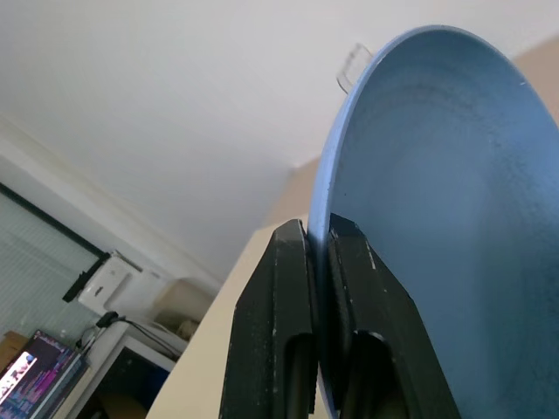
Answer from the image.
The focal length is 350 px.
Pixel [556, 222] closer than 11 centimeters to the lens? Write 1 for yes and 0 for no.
0

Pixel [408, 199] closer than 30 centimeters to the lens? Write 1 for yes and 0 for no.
1

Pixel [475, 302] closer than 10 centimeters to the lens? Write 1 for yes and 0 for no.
0

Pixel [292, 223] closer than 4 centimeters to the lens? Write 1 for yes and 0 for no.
0

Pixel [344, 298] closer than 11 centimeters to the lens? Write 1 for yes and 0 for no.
1

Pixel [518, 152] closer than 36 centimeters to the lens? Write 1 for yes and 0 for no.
1

